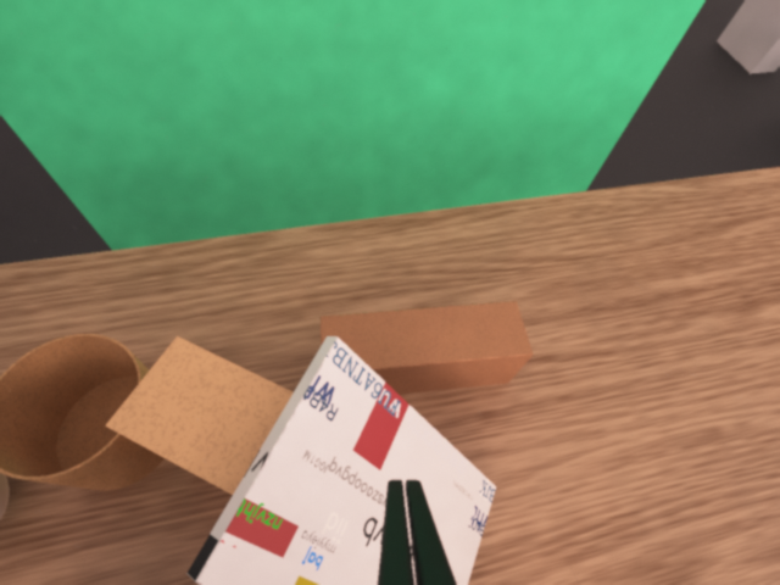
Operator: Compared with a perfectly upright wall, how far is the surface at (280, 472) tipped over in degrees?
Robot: 41 degrees
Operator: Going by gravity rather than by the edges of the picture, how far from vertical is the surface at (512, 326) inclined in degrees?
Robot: 90 degrees
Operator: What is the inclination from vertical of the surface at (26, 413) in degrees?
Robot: 2 degrees
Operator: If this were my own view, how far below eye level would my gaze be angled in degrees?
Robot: 59 degrees
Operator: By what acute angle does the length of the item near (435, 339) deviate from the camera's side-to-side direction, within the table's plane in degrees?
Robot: 7 degrees
